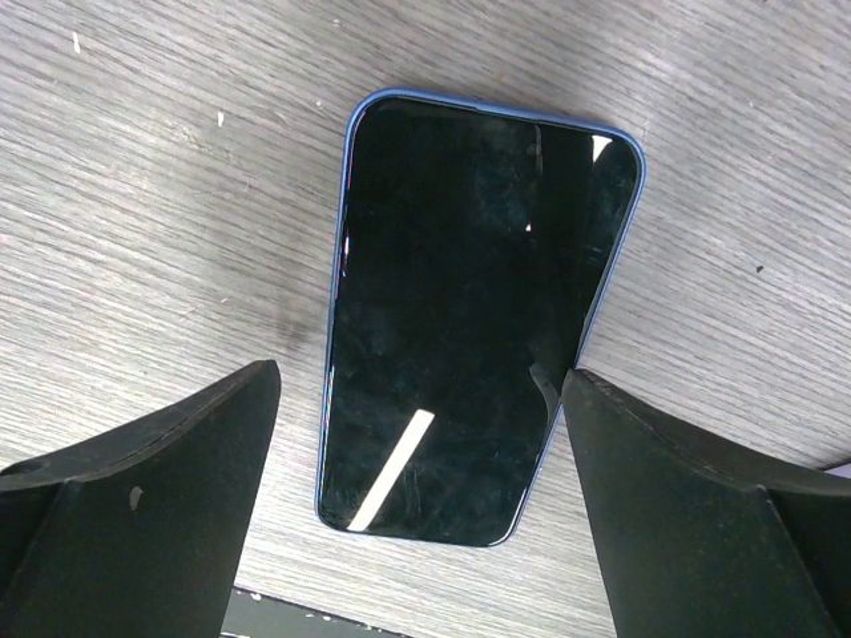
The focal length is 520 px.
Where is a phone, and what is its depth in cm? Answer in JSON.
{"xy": [486, 213], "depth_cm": 13.0}
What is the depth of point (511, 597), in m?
0.21
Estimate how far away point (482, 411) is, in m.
0.16
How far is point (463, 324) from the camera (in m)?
0.14
